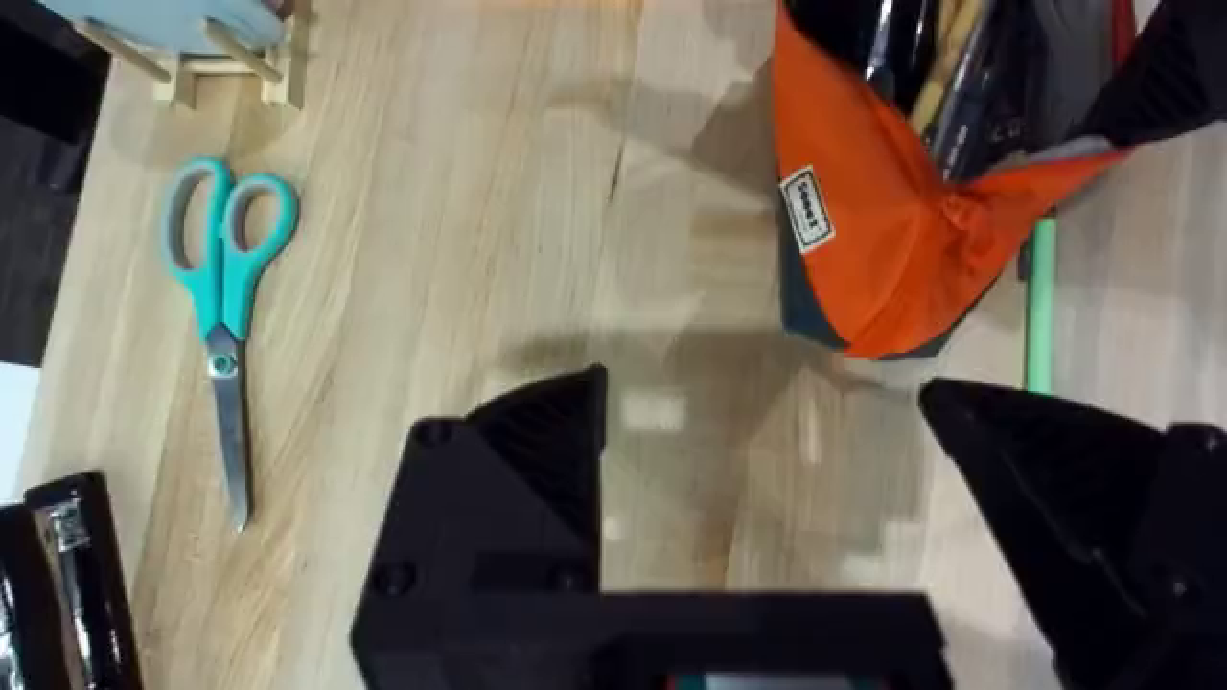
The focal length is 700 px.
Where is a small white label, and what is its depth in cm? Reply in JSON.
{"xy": [802, 192], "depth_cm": 32.3}
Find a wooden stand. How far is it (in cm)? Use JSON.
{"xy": [278, 66], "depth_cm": 39.4}
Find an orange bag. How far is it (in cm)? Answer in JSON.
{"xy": [905, 240], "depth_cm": 28.8}
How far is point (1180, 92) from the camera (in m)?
0.242
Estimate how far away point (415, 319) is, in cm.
38.4
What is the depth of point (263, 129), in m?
0.406
